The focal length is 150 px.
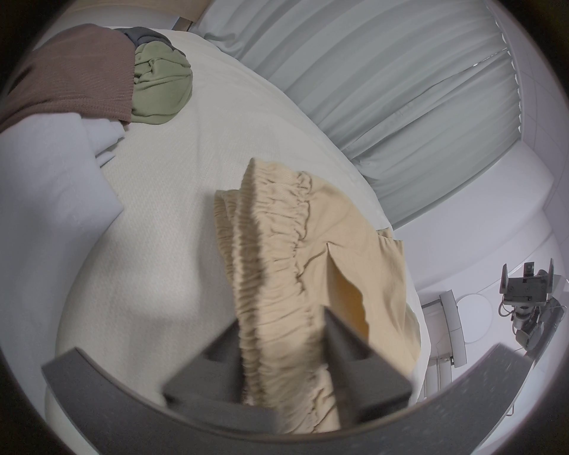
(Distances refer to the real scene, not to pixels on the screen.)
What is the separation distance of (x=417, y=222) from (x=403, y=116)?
1.361 meters

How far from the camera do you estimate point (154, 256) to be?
0.064 meters

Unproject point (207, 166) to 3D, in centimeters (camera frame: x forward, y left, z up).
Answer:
(11.7, 6.5, 5.2)

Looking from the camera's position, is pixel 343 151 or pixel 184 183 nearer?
pixel 184 183

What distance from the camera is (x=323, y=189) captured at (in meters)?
0.085

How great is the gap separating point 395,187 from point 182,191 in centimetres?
176.4

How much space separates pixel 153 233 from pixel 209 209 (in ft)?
0.136

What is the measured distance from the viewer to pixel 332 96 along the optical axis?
0.802 meters

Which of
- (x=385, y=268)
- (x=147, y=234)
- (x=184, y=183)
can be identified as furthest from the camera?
(x=385, y=268)

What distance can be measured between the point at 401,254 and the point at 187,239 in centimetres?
29.9

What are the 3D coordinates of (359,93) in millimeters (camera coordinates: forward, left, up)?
(759, -507, 901)

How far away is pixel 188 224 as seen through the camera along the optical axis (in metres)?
0.086

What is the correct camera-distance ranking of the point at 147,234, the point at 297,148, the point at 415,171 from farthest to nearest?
the point at 415,171
the point at 297,148
the point at 147,234

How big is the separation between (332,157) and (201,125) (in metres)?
0.541

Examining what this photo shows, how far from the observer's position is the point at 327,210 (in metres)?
0.095

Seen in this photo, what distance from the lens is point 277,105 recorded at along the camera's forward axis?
0.426 meters

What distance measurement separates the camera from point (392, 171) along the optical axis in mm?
1193

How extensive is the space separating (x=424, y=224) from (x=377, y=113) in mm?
1468

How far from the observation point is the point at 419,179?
3.970 feet

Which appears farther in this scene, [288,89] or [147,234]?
[288,89]

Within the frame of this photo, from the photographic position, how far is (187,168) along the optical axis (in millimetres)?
102

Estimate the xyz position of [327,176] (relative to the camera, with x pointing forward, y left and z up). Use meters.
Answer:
(0.341, -0.101, 0.120)

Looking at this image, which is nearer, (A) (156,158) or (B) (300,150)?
(A) (156,158)
